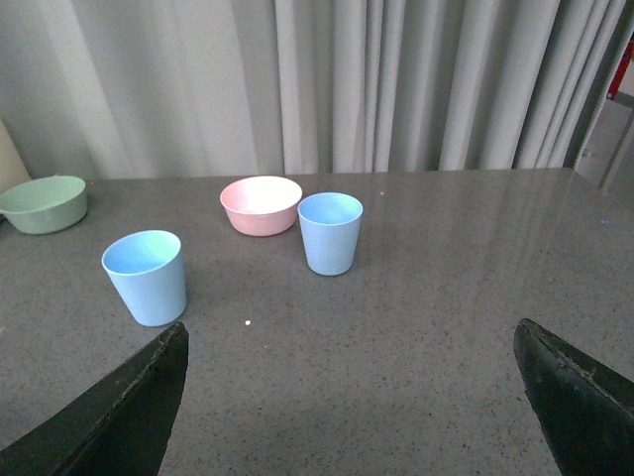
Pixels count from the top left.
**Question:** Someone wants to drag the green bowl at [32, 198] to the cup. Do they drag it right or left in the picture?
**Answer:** right

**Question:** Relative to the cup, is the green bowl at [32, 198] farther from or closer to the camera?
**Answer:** farther

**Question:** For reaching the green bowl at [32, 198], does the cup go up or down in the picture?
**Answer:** up

